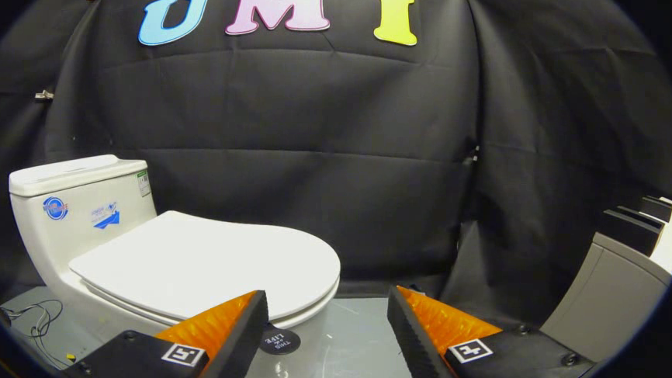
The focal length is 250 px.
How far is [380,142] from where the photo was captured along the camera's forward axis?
30.91 inches

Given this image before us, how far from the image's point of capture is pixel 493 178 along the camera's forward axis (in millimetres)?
752

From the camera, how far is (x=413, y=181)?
826 mm

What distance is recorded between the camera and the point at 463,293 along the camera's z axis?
0.76m

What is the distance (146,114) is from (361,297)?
1004 millimetres

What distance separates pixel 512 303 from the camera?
0.63 metres

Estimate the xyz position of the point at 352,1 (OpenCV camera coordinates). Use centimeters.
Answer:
(6.7, -77.5, 67.1)

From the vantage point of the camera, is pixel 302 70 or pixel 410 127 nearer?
pixel 302 70

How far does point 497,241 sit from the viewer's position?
726 mm

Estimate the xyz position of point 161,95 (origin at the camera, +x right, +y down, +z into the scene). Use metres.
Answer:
(-0.570, -0.352, 0.639)

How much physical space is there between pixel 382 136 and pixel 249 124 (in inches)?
16.28

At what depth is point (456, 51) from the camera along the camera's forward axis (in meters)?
0.76

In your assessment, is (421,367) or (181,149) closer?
(421,367)

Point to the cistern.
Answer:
[77, 209]

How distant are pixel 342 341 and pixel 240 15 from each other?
1182 millimetres

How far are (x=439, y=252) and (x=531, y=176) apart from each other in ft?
1.56

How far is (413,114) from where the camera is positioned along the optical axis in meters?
0.78

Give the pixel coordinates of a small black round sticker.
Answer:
[281, 341]
